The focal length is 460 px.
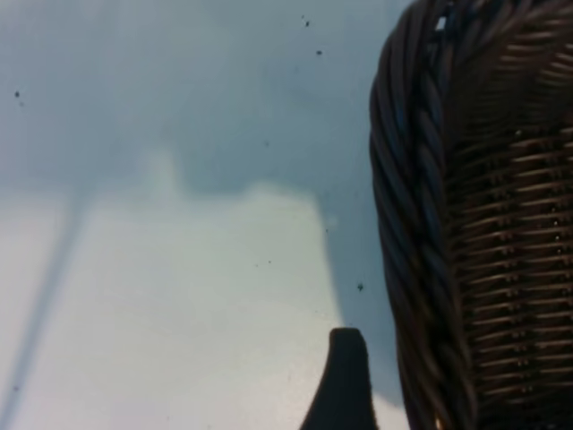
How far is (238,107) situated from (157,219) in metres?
0.06

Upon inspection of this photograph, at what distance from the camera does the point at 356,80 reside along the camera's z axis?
0.699 ft

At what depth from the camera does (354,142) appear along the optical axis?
0.21 meters

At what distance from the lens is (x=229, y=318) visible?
0.692 feet

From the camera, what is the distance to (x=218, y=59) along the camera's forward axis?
0.21 m

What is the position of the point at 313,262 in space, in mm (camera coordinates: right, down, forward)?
(10, 28, 214)

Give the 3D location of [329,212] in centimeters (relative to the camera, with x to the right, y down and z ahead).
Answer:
(1.7, 0.5, 21.4)

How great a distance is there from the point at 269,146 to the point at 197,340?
9.4cm

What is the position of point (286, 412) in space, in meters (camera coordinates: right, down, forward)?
(-0.002, 0.096, 0.214)

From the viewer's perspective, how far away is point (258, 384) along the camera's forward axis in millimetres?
213

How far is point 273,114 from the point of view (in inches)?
8.24

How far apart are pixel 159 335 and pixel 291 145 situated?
10.4 centimetres

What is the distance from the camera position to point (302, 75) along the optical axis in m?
0.21

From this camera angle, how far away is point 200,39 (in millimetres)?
206

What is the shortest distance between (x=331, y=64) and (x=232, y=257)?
9.9 centimetres

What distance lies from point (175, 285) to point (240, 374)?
5.1cm

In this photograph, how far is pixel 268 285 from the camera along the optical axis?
212mm

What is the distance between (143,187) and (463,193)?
0.476 feet
